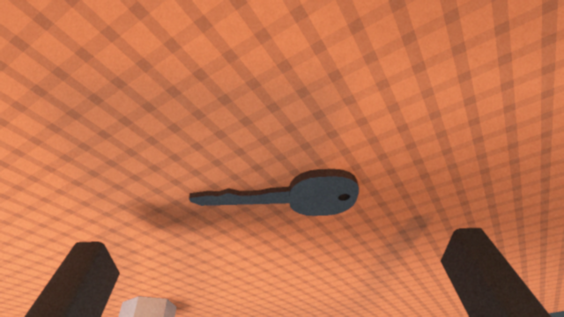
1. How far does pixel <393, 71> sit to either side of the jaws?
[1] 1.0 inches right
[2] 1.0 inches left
[1]
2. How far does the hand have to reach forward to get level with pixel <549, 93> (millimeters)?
7 millimeters
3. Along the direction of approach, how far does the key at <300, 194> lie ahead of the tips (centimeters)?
1.1 centimeters
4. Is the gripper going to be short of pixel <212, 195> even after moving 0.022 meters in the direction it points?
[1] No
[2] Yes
[1]
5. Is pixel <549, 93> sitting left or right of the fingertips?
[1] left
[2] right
[2]
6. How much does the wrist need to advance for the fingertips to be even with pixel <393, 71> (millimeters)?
5 millimeters
